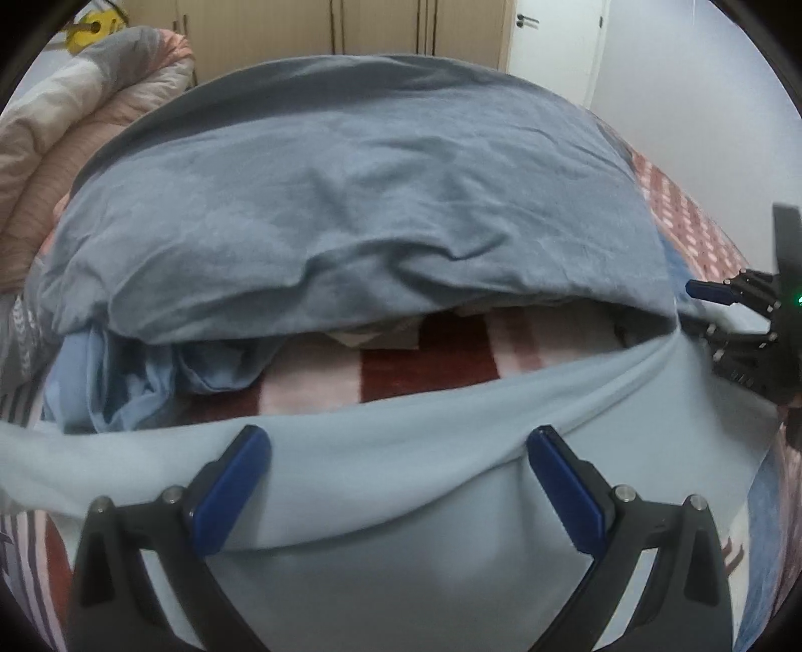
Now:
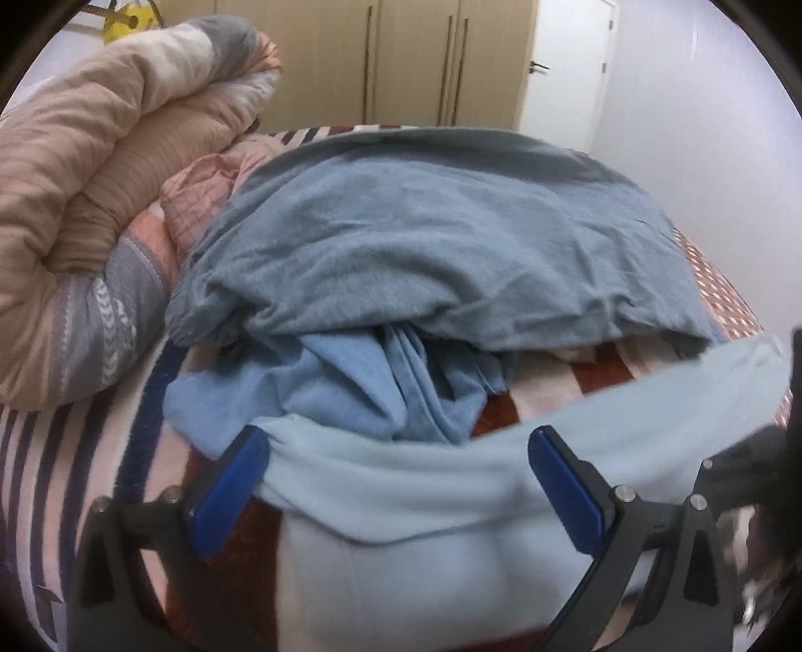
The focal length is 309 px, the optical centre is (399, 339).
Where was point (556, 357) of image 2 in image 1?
[339, 343]
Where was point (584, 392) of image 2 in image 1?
[365, 396]
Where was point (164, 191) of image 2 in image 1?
[54, 214]
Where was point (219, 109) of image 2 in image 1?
[123, 114]
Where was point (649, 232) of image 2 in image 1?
[545, 143]
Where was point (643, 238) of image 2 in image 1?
[522, 150]
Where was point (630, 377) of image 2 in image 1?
[489, 375]
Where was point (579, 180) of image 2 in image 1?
[413, 90]
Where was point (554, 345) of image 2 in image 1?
[272, 331]
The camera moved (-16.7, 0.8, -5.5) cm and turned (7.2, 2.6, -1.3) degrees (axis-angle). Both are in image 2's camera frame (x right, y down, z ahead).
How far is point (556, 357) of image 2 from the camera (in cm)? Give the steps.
In image 1: (339, 343)
Lens distortion: too large to triangulate
Depth by eye ≈ 22.5 cm
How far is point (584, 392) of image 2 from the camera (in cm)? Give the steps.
In image 1: (365, 396)
Lens distortion: too large to triangulate
Depth by eye ≈ 20.5 cm
